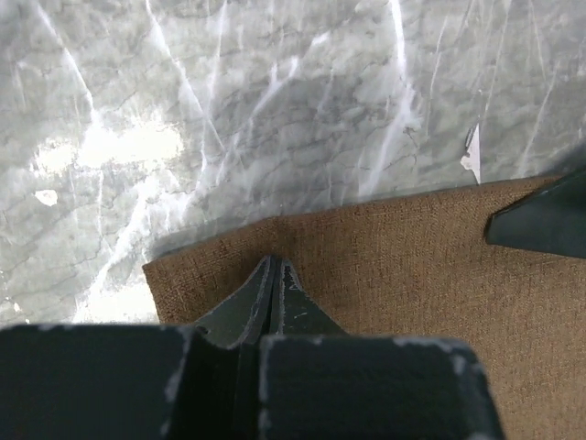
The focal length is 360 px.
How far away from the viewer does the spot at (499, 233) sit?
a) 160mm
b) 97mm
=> a) 160mm
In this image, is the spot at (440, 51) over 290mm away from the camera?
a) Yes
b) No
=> b) No
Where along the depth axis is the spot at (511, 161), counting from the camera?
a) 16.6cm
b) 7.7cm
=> a) 16.6cm
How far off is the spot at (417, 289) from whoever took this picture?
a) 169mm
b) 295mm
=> a) 169mm
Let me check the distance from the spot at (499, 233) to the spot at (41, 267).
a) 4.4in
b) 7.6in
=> b) 7.6in
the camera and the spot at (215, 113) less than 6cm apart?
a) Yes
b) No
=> b) No
